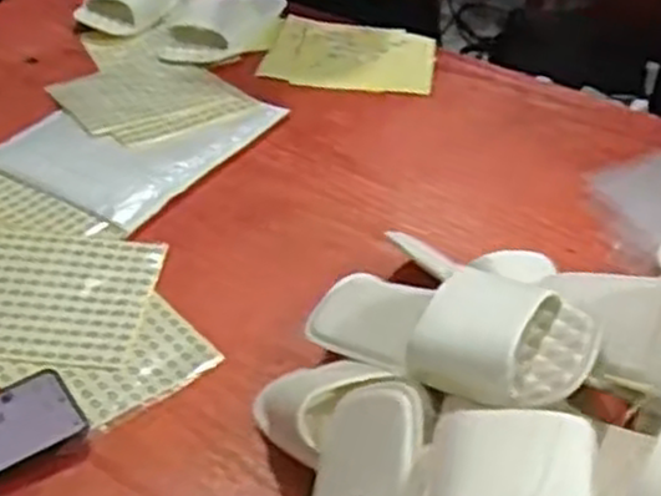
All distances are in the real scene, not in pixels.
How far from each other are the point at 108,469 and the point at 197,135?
0.445 meters

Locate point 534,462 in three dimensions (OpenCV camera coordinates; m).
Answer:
(0.114, 0.120, 0.515)

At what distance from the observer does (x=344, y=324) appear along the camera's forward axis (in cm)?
72.0

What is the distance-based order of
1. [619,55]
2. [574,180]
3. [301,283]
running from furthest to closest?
[619,55] > [574,180] > [301,283]

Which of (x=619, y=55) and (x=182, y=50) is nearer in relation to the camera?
(x=182, y=50)

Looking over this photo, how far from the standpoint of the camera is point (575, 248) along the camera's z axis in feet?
2.833

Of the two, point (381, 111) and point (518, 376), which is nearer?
point (518, 376)

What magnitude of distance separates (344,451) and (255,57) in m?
0.695

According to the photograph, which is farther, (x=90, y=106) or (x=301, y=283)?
(x=90, y=106)

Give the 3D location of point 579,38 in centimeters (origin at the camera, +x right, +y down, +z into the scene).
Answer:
(36.5, -30.8, 137.7)

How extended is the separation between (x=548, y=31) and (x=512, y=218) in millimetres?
574

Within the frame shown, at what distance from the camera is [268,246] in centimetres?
87.9

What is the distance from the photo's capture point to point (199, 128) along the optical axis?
101.3cm

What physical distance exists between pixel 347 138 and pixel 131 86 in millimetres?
270

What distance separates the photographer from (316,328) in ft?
2.350

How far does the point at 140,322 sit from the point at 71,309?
63mm

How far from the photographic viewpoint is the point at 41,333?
0.771m

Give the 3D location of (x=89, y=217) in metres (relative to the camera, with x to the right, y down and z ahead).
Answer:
(-0.232, -0.029, 0.881)

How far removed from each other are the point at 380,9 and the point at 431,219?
57.7 cm

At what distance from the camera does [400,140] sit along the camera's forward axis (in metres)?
1.016

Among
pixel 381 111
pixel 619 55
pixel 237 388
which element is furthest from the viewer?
pixel 619 55

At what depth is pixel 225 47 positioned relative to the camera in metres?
1.143

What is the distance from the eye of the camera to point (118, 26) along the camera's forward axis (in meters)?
1.180
